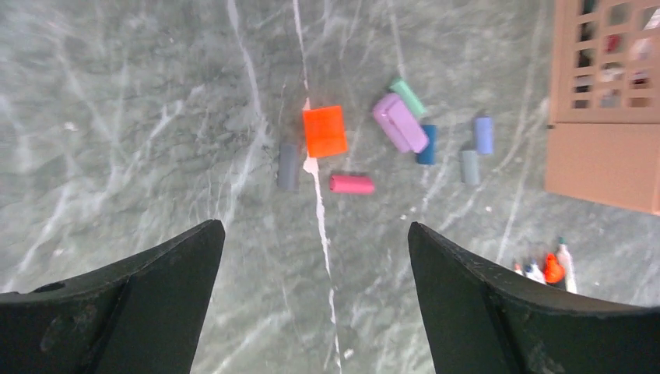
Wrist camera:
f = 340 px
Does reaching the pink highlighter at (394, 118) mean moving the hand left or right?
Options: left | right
right
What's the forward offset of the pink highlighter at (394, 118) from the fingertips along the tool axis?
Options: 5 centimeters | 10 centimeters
10 centimeters
